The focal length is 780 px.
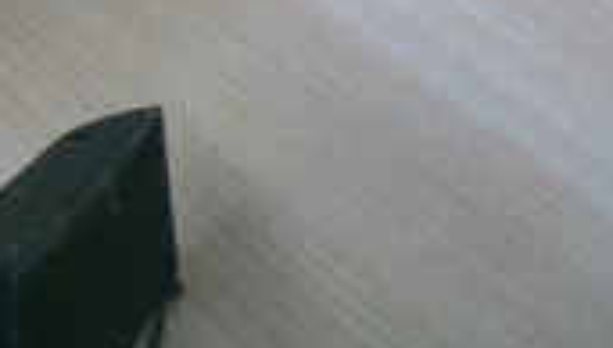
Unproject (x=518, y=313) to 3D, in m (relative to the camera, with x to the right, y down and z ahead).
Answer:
(0.034, 0.023, 0.126)

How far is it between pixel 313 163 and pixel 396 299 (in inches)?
1.13

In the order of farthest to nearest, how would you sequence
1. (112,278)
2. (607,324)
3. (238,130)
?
(238,130), (607,324), (112,278)

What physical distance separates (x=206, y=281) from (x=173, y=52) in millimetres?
47

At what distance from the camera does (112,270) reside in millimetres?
85

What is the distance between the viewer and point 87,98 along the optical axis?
0.154m

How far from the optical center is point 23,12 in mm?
164

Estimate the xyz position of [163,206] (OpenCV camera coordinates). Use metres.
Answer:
(-0.017, 0.004, 0.098)

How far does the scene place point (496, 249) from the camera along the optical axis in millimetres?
130

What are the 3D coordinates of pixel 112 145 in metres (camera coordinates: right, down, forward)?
(-0.021, -0.003, 0.088)

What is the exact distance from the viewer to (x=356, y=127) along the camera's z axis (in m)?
0.143

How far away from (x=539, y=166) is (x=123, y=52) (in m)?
0.083

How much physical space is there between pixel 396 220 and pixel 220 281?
3.1 cm

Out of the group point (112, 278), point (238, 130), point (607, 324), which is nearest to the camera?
point (112, 278)

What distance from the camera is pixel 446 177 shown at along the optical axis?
0.447 feet

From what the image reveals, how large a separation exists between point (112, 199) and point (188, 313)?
5.4 cm

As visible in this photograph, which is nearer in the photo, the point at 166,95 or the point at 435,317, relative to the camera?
the point at 435,317

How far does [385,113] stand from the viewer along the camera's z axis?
5.63 inches

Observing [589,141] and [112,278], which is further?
[589,141]

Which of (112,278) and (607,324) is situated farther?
(607,324)

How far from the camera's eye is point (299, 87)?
0.148m

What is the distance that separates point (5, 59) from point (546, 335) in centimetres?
11.5

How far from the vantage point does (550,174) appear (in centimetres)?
13.4
